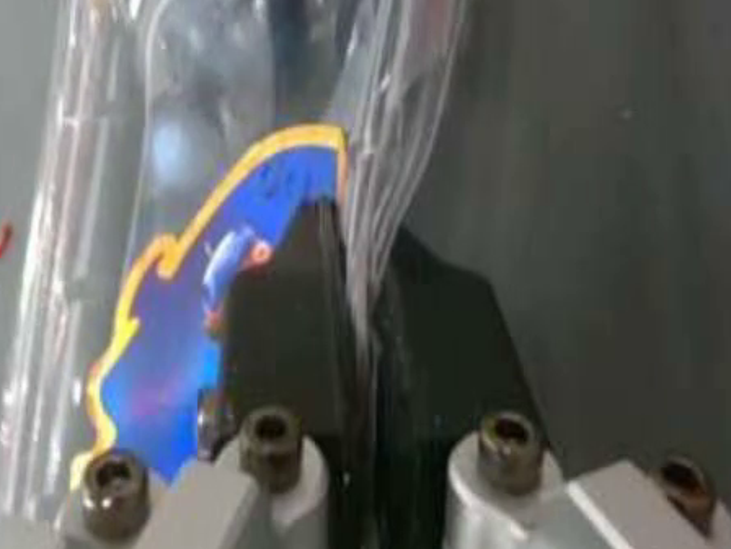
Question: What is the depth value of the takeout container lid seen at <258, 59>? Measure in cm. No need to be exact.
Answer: 16 centimetres.

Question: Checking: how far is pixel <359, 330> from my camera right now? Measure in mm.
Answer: 118 millimetres.

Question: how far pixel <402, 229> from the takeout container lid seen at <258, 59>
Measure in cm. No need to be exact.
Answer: 5 centimetres.

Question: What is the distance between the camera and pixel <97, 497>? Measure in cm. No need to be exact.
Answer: 9 centimetres.

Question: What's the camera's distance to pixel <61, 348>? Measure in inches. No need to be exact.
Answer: 8 inches.

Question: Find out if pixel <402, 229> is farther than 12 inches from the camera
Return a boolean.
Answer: False

